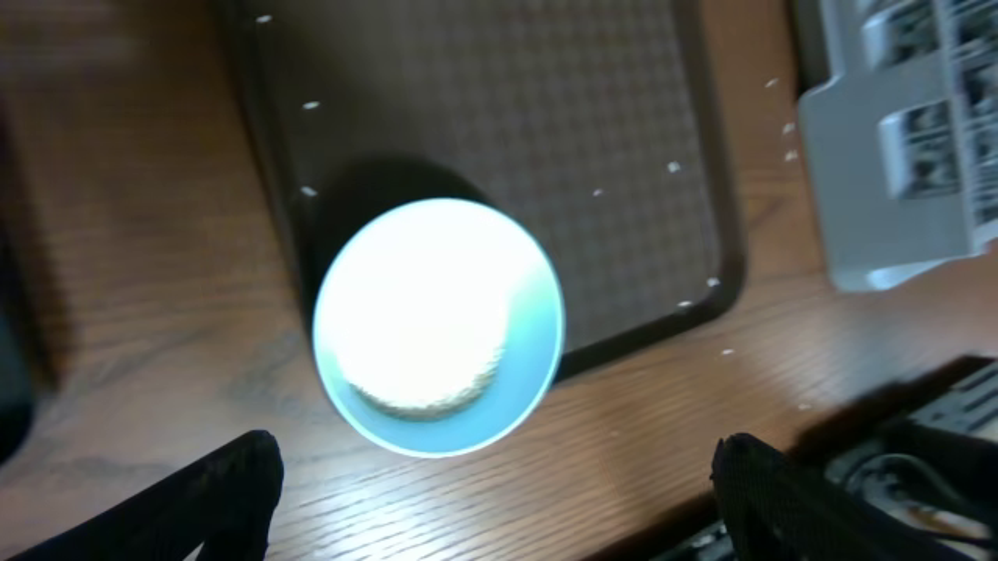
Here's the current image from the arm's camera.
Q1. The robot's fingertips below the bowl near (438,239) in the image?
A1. yep

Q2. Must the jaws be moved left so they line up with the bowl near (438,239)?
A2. yep

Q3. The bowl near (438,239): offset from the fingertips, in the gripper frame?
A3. left: 0.032 meters; down: 0.021 meters; forward: 0.167 meters

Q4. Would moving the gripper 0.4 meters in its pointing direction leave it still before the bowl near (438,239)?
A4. nope

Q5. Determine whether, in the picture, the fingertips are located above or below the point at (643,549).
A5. above

